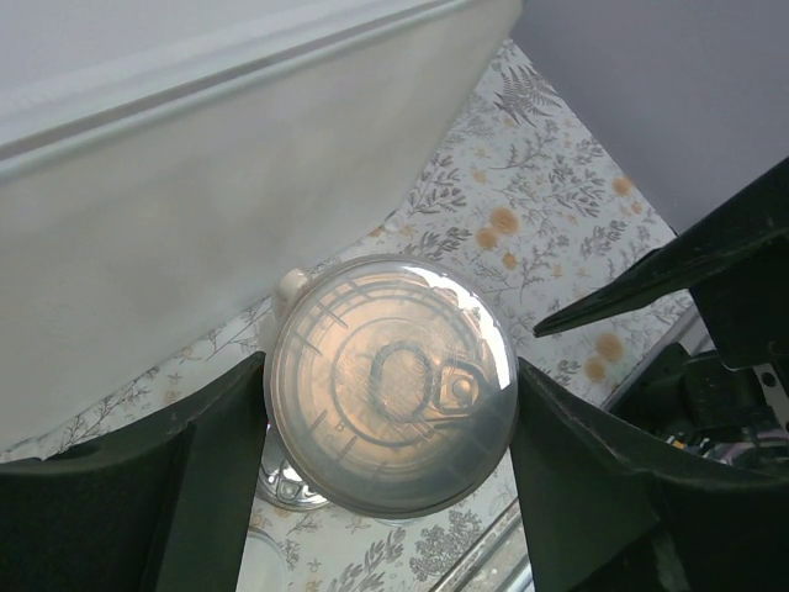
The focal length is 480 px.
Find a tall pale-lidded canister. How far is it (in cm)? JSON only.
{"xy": [392, 384], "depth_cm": 11.7}
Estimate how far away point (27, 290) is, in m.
0.21
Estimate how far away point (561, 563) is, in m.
0.10
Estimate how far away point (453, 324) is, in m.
0.12
